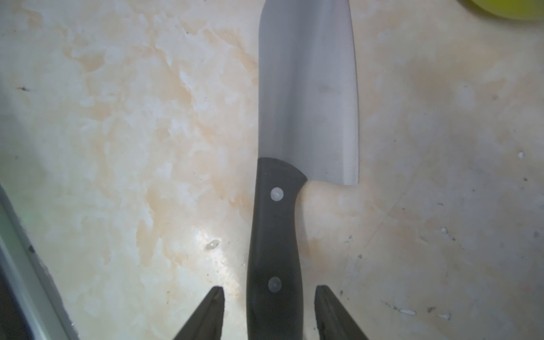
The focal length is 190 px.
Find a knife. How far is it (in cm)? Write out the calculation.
Position in the image: (308, 117)
Edges: (257, 167), (358, 172)
Apparent size = √((358 - 257)² + (172 - 167)²) = 101 px
Actual size ≈ 6.5 cm
Distance from the camera = focal length × actual size / apparent size = 190 × 6.5 / 101 = 12.2 cm
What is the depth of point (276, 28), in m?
0.133
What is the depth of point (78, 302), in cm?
13.1
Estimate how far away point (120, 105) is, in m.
0.140
